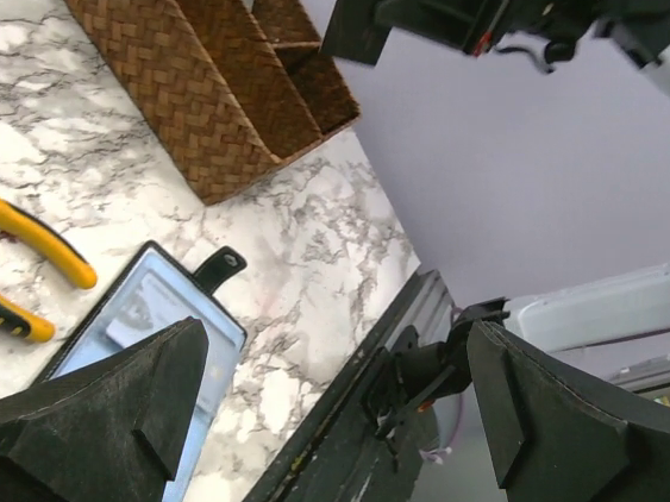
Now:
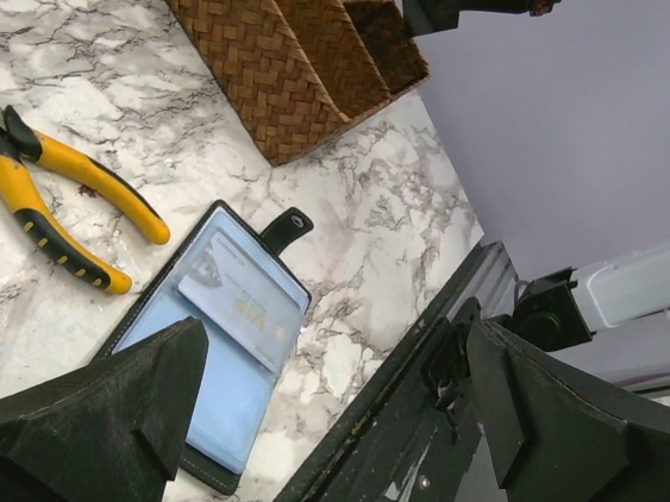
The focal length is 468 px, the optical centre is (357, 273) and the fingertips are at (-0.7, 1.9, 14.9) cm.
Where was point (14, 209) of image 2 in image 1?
out of view
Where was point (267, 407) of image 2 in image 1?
[201, 449]
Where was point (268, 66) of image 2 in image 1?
[199, 109]
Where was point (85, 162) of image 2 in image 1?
[4, 208]
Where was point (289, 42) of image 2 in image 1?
[219, 87]
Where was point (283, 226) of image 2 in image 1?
[216, 265]
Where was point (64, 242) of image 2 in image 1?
out of view
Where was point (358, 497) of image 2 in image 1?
out of view
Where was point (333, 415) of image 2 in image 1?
[271, 452]
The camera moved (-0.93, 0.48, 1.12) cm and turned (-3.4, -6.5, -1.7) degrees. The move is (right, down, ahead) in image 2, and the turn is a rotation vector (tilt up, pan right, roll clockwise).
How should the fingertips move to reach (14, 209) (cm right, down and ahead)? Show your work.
Match in image 1: out of view, so can't triangulate
Depth ≈ 20.9 cm
Right of the camera ≈ -15.5 cm
Down from the camera ≈ -2.9 cm
From the fingertips = (right, down, depth) - fingertips = (-15.5, -2.9, 20.9) - (-0.7, 1.9, 14.9) = (-14.8, -4.8, 6.0) cm
Would the fingertips close on that exact spot? no
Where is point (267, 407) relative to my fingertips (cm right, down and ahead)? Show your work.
Match in image 1: (201, 449)
Lens distortion: small
Corrected for the turn = (201, 449) rotated by (3.4, 6.5, 1.7) degrees = (256, 409)
Shift in x = 256 - 267 = -11 px
Pixels from centre = 256 - 357 = -101 px
Depth = (focal length × move right - pixels from centre × move ahead) / shift = (468 × (-0.93) - (-101) × 1.12) / (-11) = (-435.24 - (-113.12)) / (-11) = -322.12 / (-11) = 29.3 cm
Right of the camera = (x - centre x) × depth / focal length = (267 - 357) × 29.3 / 468 = -5.6 cm
Down from the camera = (y - centre y) × depth / focal length = (407 - 273) × 29.3 / 468 = 8.4 cm
From the fingertips = (right, down, depth) - fingertips = (-5.6, 8.4, 29.3) - (-0.7, 1.9, 14.9) = (-4.9, 6.5, 14.4) cm
Would the fingertips close on that exact spot? no
